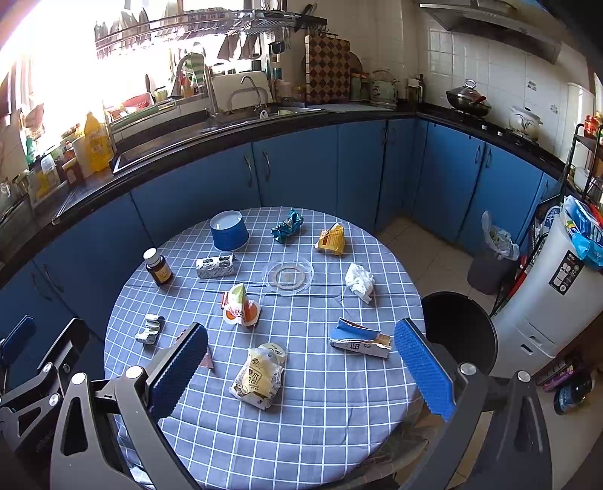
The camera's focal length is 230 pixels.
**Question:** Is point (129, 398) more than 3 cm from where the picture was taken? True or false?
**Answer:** True

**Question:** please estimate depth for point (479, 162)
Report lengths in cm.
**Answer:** 92.2

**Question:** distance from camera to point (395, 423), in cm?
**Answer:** 21.7

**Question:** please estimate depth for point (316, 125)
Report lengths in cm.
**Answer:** 73.4

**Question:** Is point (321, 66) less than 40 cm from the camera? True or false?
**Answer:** False

